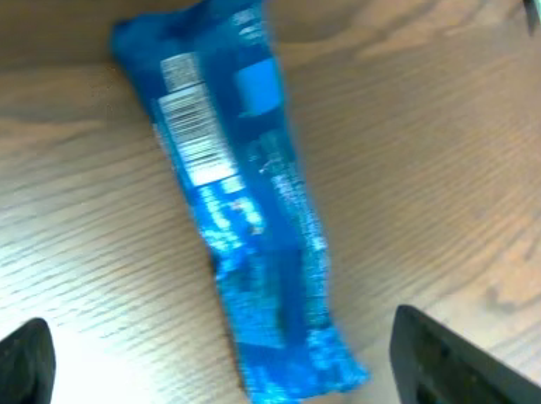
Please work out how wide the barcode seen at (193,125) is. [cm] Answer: Somewhere near 2 centimeters.
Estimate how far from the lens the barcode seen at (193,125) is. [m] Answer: About 0.17 meters from the camera.
